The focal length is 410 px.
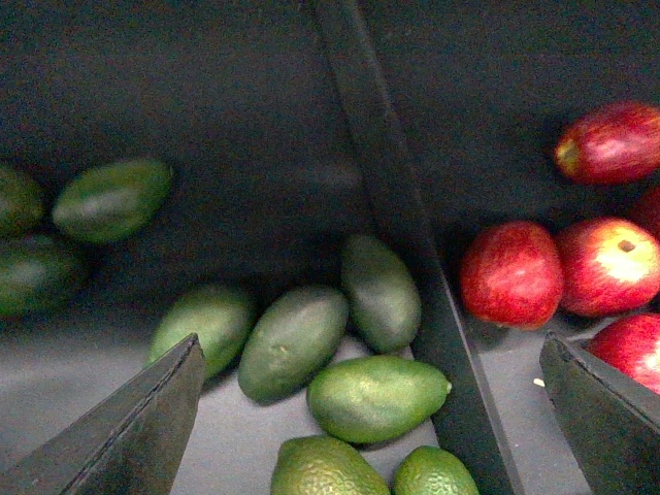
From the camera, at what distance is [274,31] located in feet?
1.542

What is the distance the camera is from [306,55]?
1.494ft

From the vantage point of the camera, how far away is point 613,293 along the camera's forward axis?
30.5cm

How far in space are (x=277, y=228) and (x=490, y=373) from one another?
21.2 cm

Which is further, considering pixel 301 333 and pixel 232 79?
pixel 232 79

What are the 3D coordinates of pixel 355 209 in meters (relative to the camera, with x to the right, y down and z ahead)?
(0.023, -0.039, 0.375)

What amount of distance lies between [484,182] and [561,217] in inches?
3.00

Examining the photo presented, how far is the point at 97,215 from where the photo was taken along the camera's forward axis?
314mm

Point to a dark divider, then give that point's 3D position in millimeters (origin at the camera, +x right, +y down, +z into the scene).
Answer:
[413, 257], at (66, 4, 329)

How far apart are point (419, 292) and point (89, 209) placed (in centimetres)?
26.2

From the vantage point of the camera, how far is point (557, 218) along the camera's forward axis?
374 mm

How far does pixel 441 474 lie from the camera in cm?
25.4

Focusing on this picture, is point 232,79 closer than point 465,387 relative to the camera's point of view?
No

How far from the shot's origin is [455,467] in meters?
0.260

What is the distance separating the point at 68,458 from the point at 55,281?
29.0 cm

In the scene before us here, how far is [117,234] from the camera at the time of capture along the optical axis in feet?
1.074

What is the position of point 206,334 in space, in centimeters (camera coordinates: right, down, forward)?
(-8.5, 5.7, 28.2)
